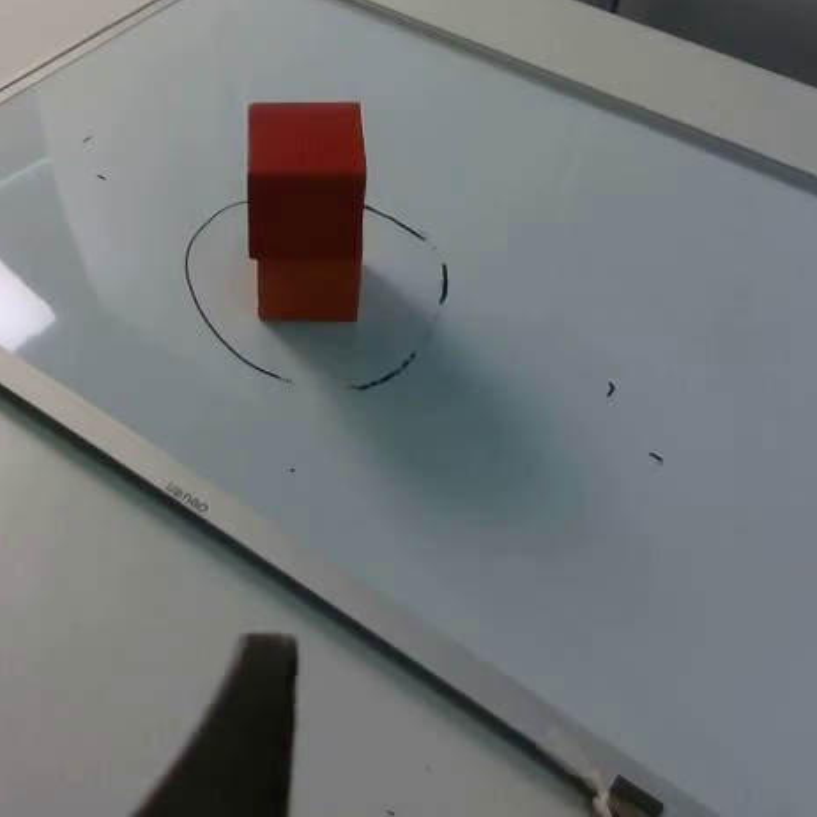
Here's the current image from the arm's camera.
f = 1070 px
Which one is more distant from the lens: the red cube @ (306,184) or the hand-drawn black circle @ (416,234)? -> The hand-drawn black circle.
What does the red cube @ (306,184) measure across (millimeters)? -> 48 mm.
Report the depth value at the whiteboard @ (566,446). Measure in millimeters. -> 480 mm.
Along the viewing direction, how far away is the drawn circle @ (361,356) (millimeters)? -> 513 mm.
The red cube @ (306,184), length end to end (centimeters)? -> 10.1 cm.
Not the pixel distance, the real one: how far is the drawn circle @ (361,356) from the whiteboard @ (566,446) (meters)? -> 0.103 m.
